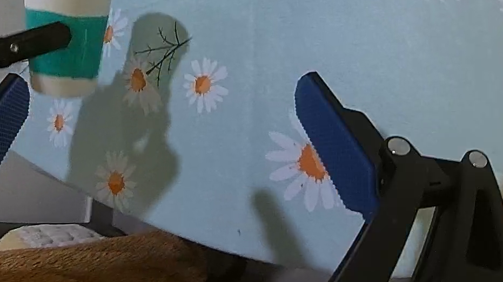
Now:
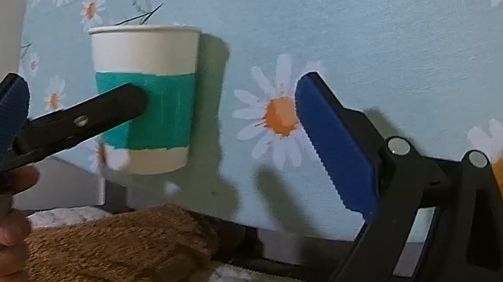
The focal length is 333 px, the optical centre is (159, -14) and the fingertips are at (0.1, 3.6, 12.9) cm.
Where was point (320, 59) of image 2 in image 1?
[359, 106]
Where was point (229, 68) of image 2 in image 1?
[262, 109]
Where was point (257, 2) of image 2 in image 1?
[298, 46]
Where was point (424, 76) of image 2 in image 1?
[456, 125]
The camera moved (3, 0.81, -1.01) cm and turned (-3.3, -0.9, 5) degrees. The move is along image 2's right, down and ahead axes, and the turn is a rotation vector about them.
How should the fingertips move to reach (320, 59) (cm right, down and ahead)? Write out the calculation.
In image 1: (359, 106)
Lens distortion: too large to triangulate
Depth ≈ 15.9 cm
Right of the camera ≈ 8.5 cm
Down from the camera ≈ 3.9 cm
From the fingertips = (right, down, depth) − fingertips = (8.5, 3.9, 15.9) − (0.1, 3.6, 12.9) = (8.4, 0.3, 3.0) cm
Between the fingers? no
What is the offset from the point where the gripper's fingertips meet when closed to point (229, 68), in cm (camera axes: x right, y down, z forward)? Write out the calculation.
In image 1: (262, 109)
Lens distortion: too large to triangulate
Depth ≈ 20.4 cm
Right of the camera ≈ 4.5 cm
Down from the camera ≈ 5.2 cm
From the fingertips = (right, down, depth) − fingertips = (4.5, 5.2, 20.4) − (0.1, 3.6, 12.9) = (4.4, 1.6, 7.5) cm
Between the fingers? no
